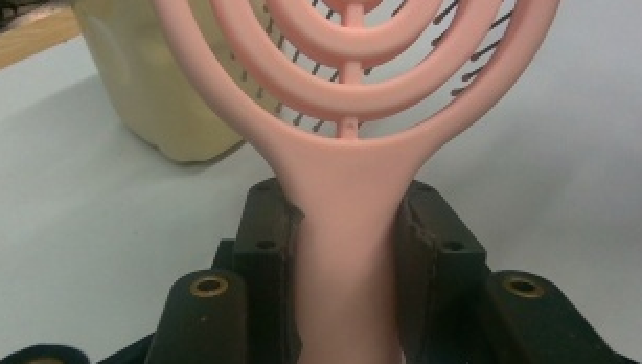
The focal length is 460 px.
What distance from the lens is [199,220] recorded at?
0.724ft

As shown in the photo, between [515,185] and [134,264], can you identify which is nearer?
[134,264]

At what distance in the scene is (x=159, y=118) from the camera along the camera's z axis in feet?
0.715

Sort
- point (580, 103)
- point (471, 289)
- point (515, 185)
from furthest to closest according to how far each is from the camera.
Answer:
point (580, 103) → point (515, 185) → point (471, 289)

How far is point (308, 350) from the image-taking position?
0.252 ft

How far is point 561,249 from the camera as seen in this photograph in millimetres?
212

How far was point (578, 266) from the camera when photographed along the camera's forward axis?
206 millimetres

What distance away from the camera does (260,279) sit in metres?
0.066

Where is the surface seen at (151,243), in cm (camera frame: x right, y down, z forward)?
(-8.1, 2.9, 21.0)

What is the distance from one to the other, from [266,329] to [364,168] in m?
0.031

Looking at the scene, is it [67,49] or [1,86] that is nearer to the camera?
[1,86]

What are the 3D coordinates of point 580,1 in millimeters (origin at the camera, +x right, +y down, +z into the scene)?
(206, -144, 378)

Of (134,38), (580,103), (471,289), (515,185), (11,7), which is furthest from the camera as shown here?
(11,7)

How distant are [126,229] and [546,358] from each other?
0.672ft

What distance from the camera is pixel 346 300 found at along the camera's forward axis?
77mm

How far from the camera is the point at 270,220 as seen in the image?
7.6cm

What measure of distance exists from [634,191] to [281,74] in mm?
237

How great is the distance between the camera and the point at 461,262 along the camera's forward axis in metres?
0.065

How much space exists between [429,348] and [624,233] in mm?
198

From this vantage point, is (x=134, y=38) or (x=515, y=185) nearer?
(x=134, y=38)

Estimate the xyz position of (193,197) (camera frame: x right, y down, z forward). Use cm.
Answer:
(-6.6, 0.8, 23.1)

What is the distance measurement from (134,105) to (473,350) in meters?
0.209

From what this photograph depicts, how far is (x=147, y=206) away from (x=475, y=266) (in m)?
0.195
